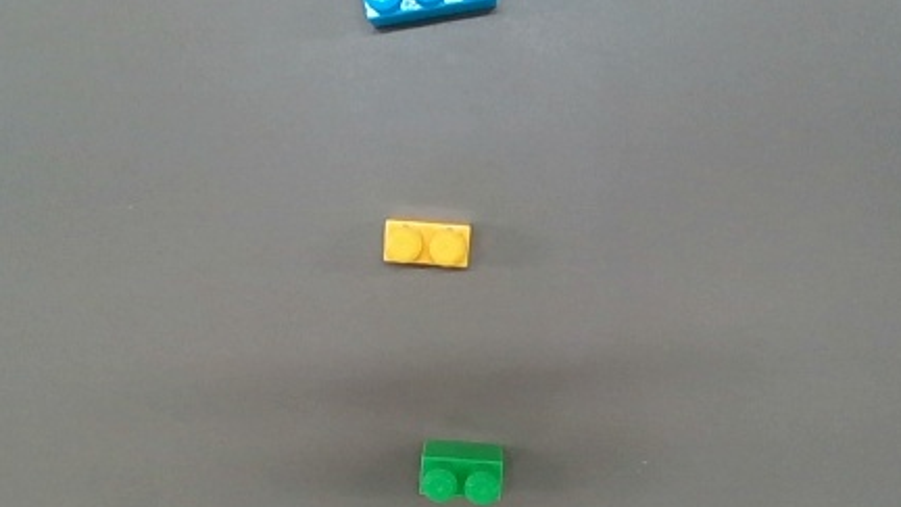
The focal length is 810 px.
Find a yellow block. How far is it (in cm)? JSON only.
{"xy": [432, 245], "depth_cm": 59.4}
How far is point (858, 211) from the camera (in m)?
0.616
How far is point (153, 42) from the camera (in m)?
0.616
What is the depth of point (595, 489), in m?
0.656
